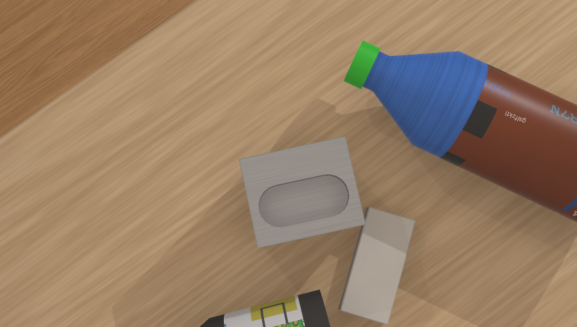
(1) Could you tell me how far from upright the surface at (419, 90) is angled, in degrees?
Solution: 58
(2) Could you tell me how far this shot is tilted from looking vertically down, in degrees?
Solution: 7
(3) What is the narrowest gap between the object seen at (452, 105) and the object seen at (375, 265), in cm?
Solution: 5
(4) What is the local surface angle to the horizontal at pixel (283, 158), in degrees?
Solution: 0
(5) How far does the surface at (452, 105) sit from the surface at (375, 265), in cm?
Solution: 12
